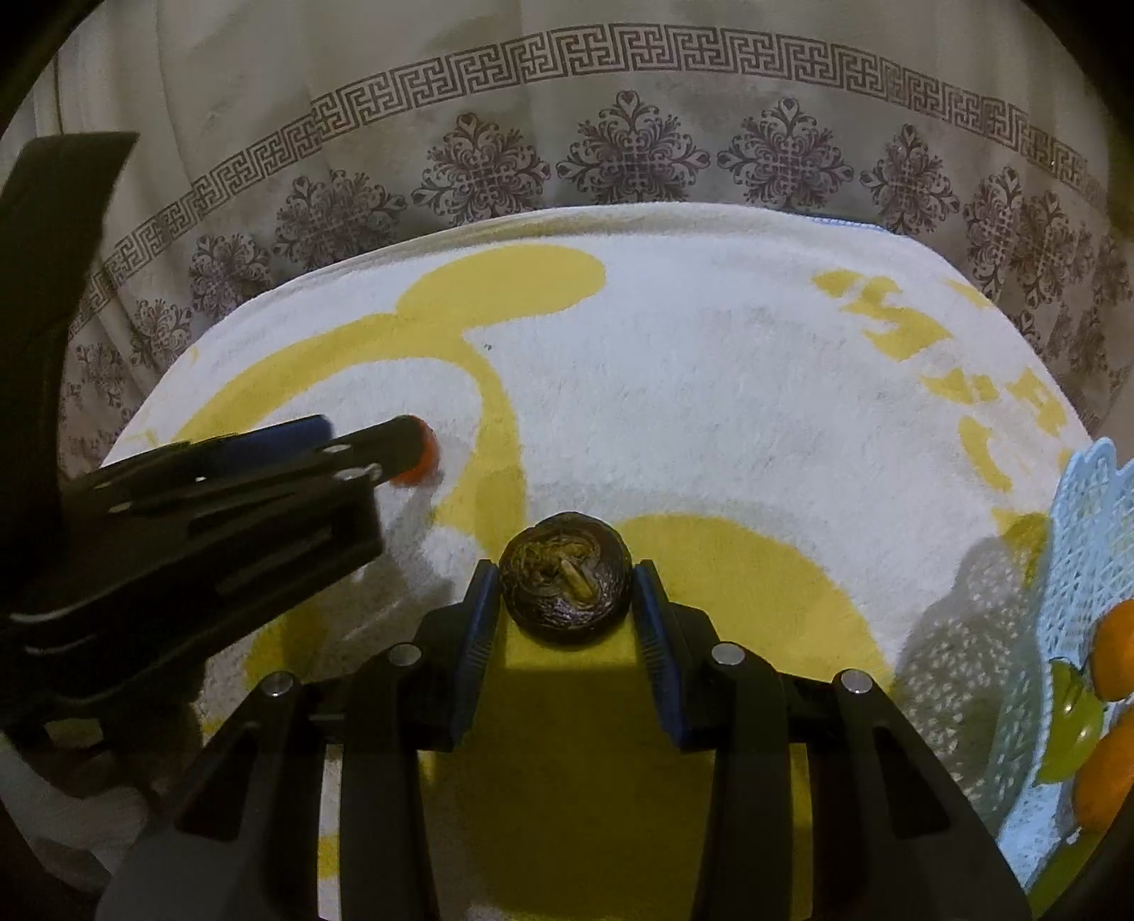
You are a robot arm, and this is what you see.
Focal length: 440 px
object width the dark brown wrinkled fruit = 1.4 in
